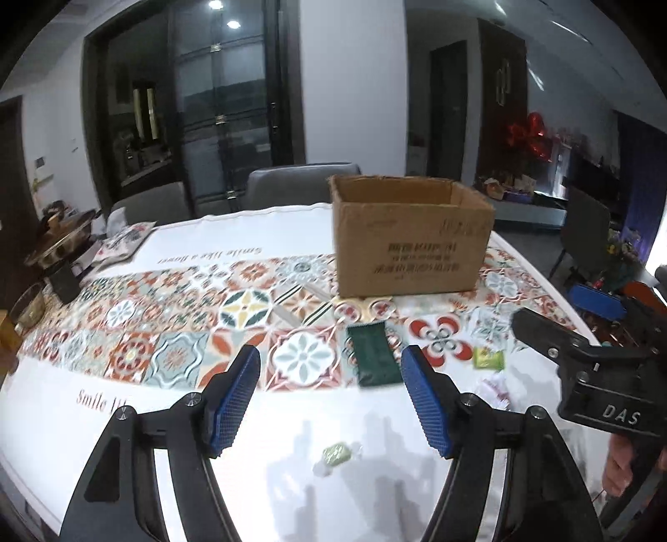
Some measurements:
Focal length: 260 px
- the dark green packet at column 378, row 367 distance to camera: 0.279 m
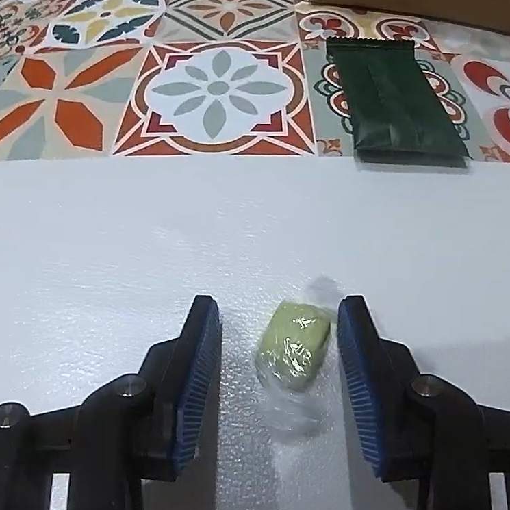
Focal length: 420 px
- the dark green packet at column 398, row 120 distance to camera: 0.181 m
